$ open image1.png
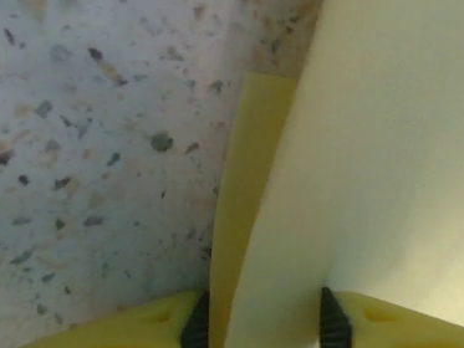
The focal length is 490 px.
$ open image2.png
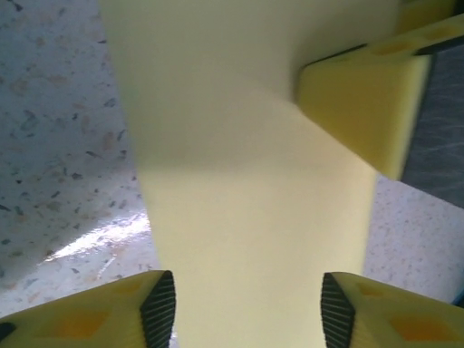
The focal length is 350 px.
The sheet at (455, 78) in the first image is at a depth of 4 inches.
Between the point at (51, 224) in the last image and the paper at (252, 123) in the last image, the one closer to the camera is the point at (51, 224) in the last image.
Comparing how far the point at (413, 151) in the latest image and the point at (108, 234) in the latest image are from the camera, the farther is the point at (108, 234) in the latest image.
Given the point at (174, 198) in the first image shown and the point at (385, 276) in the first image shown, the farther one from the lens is the point at (385, 276) in the first image shown.
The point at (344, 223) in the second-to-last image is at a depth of 4 inches.
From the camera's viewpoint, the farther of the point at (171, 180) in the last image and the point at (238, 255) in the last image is the point at (238, 255) in the last image.
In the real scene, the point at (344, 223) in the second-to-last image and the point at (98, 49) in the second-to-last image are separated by 2 inches, point to point.
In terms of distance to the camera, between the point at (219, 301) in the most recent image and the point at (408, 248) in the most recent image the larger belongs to the point at (408, 248) in the most recent image.
